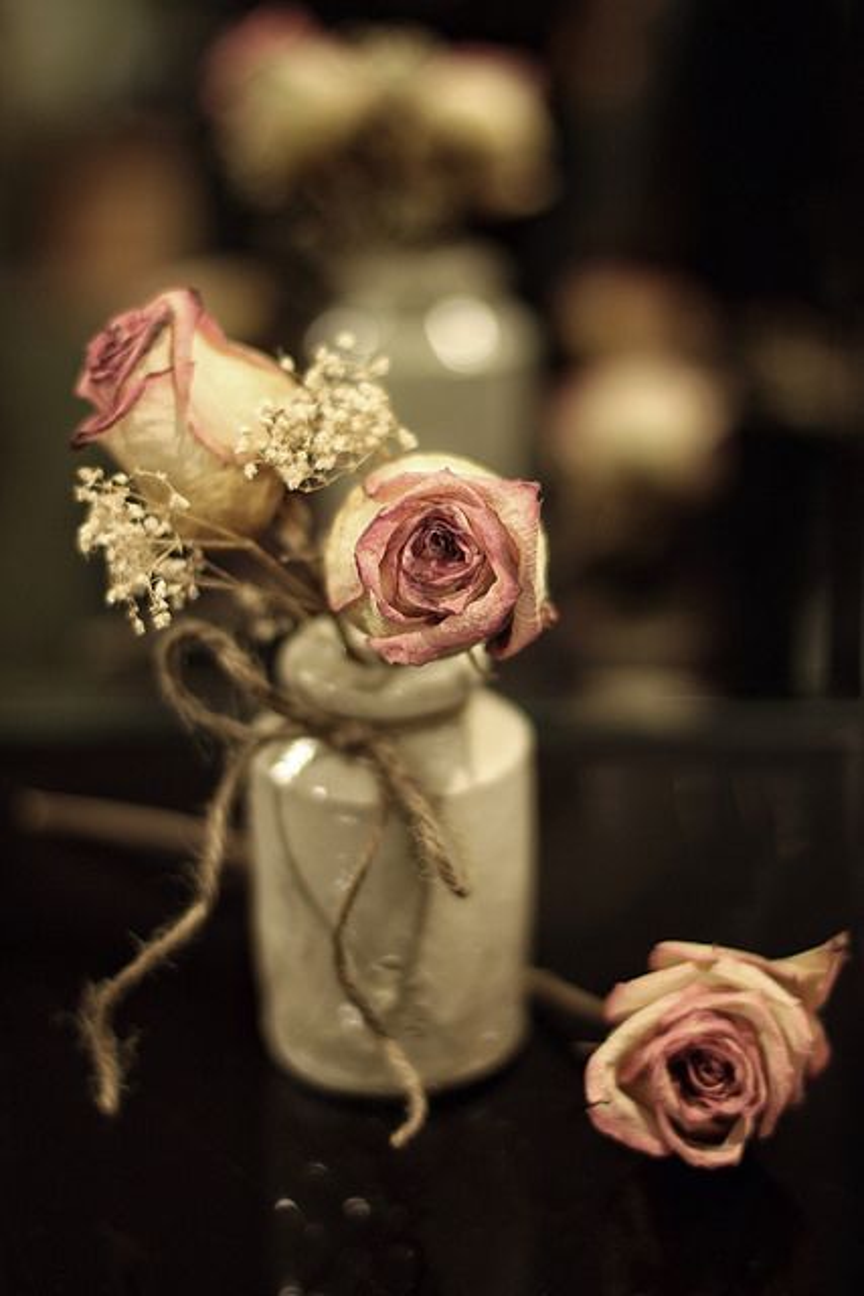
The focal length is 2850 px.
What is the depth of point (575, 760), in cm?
73.0
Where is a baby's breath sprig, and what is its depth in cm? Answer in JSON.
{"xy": [326, 422], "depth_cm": 53.3}
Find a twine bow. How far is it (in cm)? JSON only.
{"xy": [217, 847], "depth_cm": 56.5}
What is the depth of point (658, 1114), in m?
0.541
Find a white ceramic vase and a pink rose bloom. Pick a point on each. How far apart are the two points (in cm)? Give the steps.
White ceramic vase: at (397, 906), depth ≈ 56.8 cm
Pink rose bloom: at (709, 1047), depth ≈ 54.0 cm
Difference across the image ≈ 6.4 cm
Depth difference = 56.8 − 54.0 = 2.8 cm
Distance = √(difference across the image² + depth difference²) = √(6.4² + 2.8²) = 7.0 cm
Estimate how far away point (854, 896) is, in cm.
64.8
